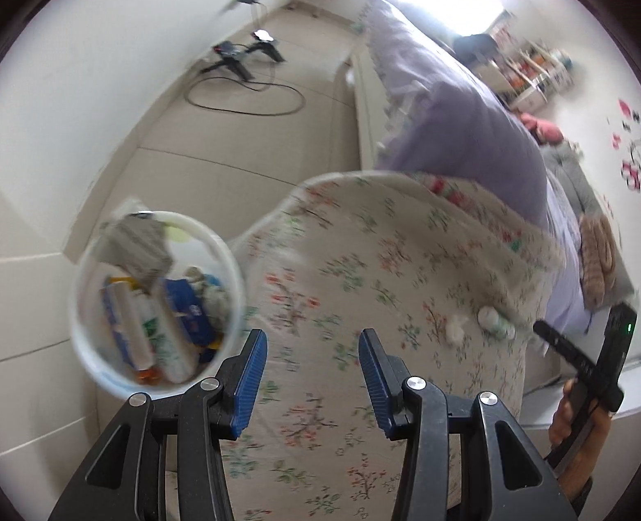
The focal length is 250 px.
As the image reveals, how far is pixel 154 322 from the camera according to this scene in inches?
8.15

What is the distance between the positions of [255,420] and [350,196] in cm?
24.8

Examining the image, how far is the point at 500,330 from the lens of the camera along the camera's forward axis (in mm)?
333

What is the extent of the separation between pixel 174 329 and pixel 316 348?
14.1 centimetres

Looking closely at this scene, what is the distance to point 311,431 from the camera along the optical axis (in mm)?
190

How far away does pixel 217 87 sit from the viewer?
707 millimetres

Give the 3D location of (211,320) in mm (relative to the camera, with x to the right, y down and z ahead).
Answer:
(-105, 57, 221)

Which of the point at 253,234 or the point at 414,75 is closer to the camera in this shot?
the point at 253,234

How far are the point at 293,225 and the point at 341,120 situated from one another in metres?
0.842

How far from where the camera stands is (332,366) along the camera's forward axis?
0.222 meters

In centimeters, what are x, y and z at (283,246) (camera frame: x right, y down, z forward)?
(-3.6, -1.3, 24.2)

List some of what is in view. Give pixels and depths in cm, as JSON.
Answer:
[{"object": "lilac quilt", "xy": [457, 106], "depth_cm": 20.4}, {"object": "floral bedspread", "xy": [363, 282], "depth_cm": 27.0}, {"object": "grey crumpled pack", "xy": [135, 249], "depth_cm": 20.1}, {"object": "blue carton", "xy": [186, 309], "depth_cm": 22.0}, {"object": "tiled floor", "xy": [223, 159], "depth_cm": 61.6}]

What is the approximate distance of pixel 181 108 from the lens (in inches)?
24.18

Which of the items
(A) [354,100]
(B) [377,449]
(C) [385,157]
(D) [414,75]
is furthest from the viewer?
(A) [354,100]

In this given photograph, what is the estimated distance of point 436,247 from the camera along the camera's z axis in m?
0.298

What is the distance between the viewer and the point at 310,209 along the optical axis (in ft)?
0.885

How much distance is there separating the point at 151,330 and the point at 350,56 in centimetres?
174.4
